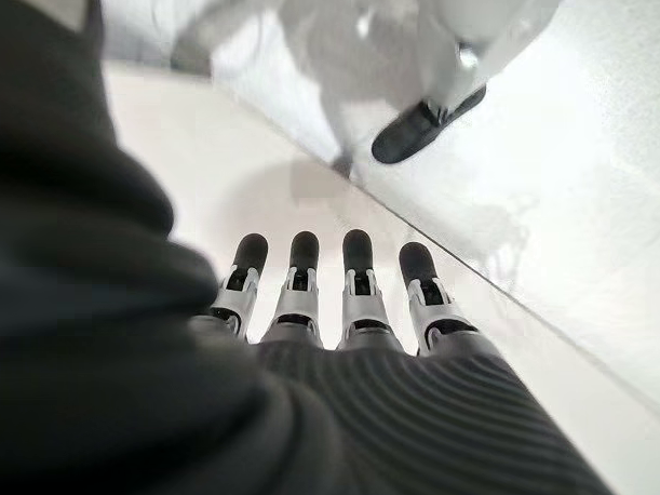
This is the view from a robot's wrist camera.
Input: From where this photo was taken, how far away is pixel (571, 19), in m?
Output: 0.428 m.
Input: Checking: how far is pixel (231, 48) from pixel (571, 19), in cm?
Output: 47.3 cm.
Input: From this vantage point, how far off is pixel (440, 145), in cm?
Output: 53.4 cm.
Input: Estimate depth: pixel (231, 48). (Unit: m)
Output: 0.552 m.
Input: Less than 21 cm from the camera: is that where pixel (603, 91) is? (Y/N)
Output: N.
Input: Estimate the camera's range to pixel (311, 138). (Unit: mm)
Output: 586 mm.
